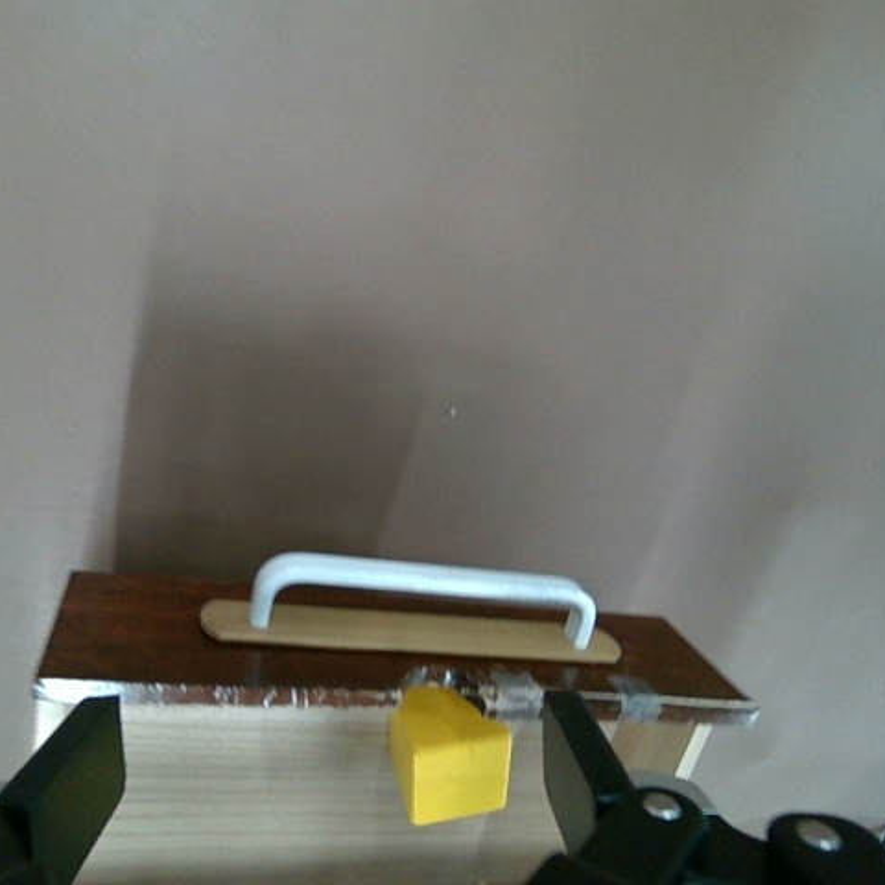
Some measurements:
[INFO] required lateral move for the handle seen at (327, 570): Left.
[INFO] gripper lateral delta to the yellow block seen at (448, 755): Right 4.2 centimetres.
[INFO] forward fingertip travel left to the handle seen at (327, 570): 13.9 centimetres.
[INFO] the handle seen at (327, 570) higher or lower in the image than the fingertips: Higher.
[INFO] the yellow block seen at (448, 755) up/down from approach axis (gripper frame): Down 9.9 centimetres.
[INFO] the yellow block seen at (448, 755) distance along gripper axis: 14.9 centimetres.
